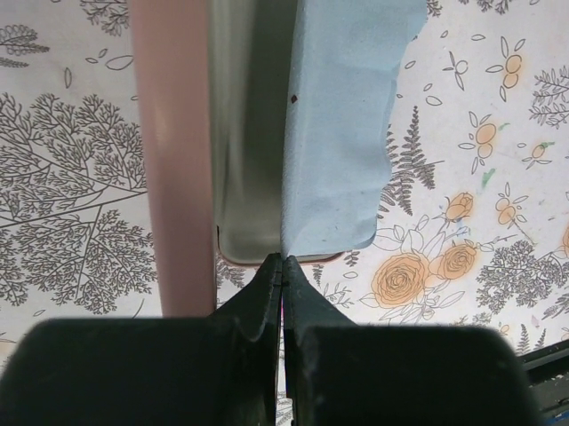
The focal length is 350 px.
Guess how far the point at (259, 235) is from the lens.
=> About 7.0 in
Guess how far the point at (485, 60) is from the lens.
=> About 6.9 in
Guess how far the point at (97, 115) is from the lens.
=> About 5.6 in
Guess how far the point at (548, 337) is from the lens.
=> About 11.2 in
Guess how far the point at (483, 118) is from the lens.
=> About 7.4 in
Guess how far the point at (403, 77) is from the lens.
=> About 6.6 in
